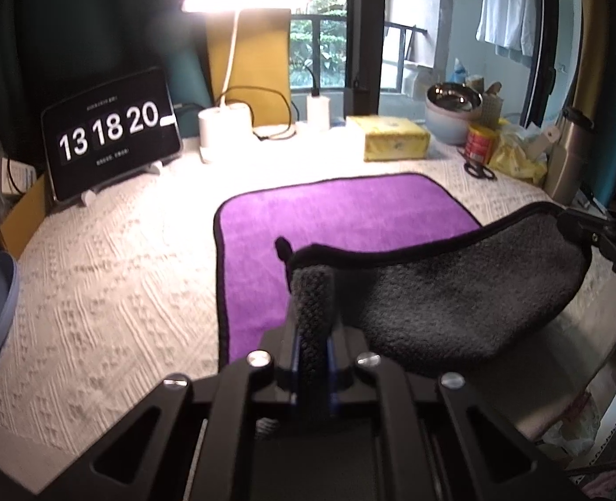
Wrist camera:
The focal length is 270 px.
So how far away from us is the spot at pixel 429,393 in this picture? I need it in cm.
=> 6.6
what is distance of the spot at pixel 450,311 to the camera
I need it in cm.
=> 14.1
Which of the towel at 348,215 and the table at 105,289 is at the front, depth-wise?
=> table
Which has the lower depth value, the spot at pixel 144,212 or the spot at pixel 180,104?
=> spot at pixel 144,212
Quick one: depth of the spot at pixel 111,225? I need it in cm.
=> 28.9
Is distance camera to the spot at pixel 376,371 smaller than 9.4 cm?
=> yes
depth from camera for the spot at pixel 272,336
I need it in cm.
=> 10.0
